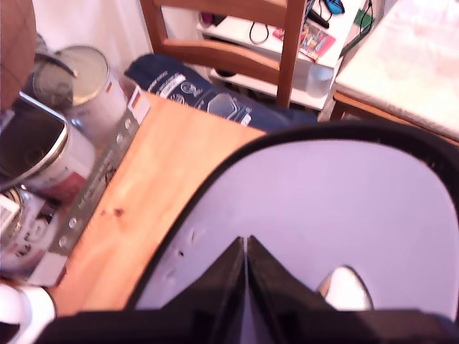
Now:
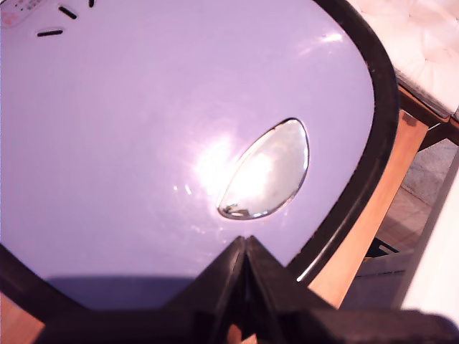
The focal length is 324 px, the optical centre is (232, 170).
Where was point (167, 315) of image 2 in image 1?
on the gripper
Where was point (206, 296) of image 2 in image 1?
on the gripper
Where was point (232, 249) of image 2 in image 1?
on the gripper
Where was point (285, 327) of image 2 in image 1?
on the gripper
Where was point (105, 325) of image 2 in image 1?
on the gripper
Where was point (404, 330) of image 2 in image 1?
on the gripper
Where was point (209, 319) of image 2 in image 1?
on the gripper
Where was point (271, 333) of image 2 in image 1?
on the gripper
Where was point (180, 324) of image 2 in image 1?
on the gripper
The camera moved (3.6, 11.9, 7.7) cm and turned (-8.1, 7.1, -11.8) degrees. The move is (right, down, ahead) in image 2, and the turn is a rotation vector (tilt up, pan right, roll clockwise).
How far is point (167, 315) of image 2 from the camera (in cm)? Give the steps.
In image 1: it moves with the camera, so can't triangulate
Depth by eye ≈ 5.8 cm
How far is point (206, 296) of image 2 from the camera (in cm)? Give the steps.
In image 1: it moves with the camera, so can't triangulate
Depth by eye ≈ 8.6 cm
